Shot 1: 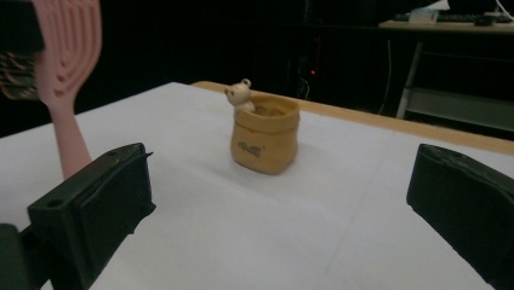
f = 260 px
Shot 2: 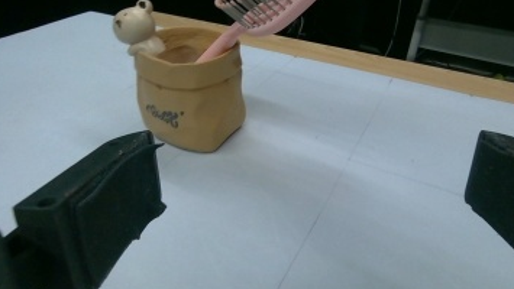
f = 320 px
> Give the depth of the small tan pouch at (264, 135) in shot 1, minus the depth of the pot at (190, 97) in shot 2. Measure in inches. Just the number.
3.0
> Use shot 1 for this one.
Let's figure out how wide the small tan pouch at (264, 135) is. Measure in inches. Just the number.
2.9
